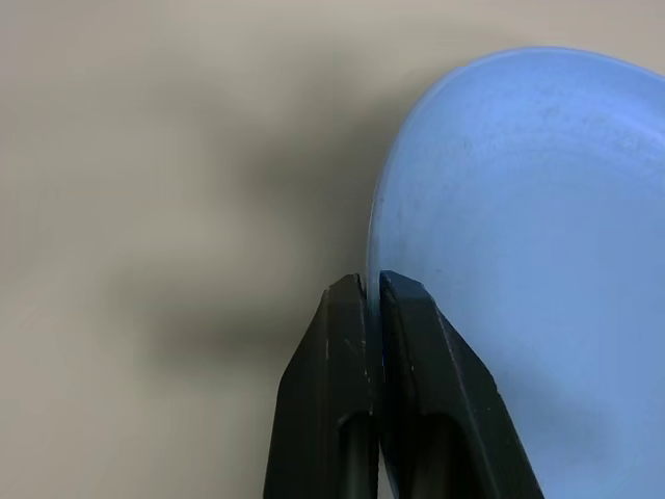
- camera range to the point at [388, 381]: 0.071m
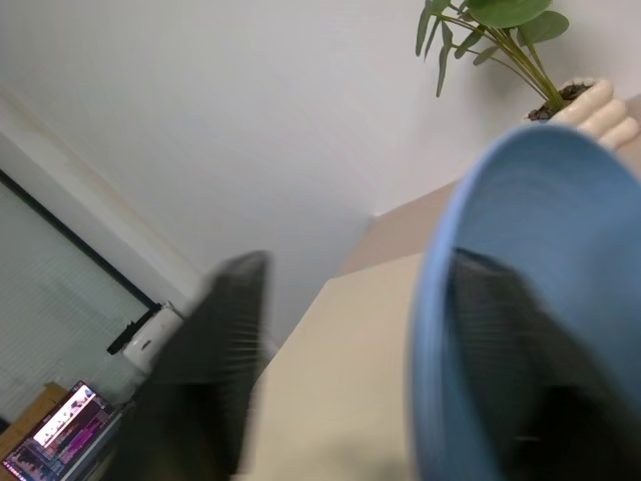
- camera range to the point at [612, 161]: 0.149m
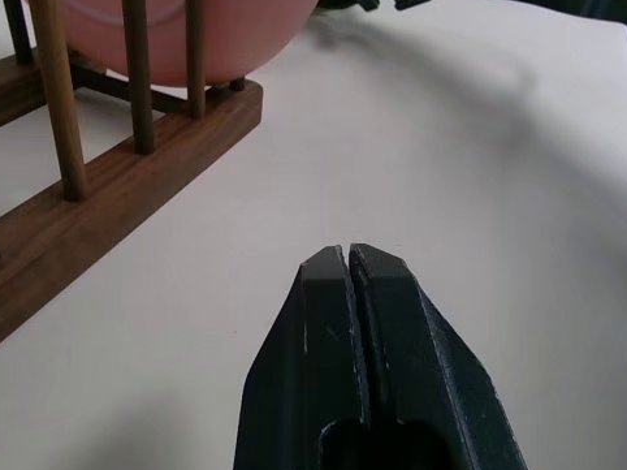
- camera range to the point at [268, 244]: 0.195m
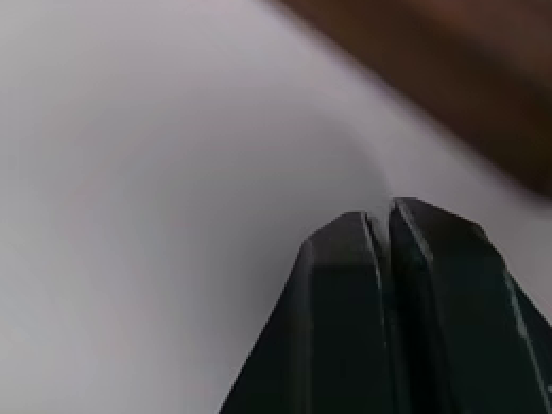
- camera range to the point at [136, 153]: 0.109m
